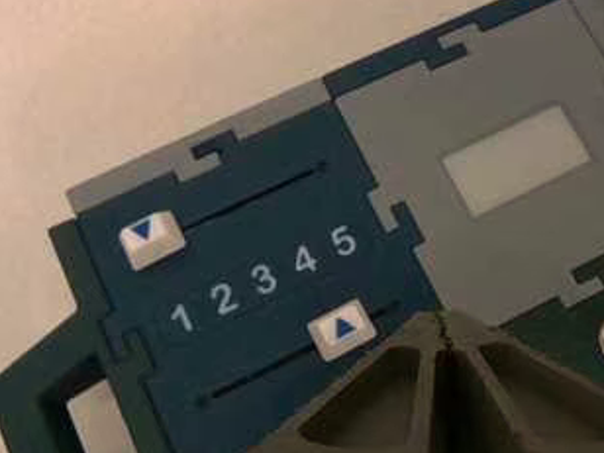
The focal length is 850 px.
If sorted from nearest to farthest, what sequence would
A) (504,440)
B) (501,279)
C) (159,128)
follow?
(504,440) → (501,279) → (159,128)

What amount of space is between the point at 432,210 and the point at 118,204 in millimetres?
110

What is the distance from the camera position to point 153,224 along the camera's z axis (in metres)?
0.294

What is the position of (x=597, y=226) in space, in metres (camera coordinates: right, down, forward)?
(0.105, 0.000, 0.292)

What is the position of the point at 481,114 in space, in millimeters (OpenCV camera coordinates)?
(66, -41, 305)

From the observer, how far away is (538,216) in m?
0.294

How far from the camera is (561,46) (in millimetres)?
310

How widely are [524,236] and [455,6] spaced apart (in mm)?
165

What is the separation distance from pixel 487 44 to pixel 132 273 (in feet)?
0.503

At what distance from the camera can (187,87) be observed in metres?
0.410

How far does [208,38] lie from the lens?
41.7cm

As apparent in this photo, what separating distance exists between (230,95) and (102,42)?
6.9 centimetres

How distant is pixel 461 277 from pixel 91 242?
0.128m

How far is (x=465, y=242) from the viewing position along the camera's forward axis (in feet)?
0.963

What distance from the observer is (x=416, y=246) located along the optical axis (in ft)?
0.966

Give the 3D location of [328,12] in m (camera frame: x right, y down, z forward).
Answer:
(0.014, -0.105, 0.416)

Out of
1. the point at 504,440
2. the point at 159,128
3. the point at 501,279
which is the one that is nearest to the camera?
the point at 504,440

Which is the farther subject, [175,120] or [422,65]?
[175,120]

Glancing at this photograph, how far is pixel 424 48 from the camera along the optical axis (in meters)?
0.315

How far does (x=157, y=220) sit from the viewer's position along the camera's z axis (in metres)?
0.294

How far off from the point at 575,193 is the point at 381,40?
0.151 meters

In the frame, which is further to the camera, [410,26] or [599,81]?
[410,26]

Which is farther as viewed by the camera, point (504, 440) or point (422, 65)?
point (422, 65)
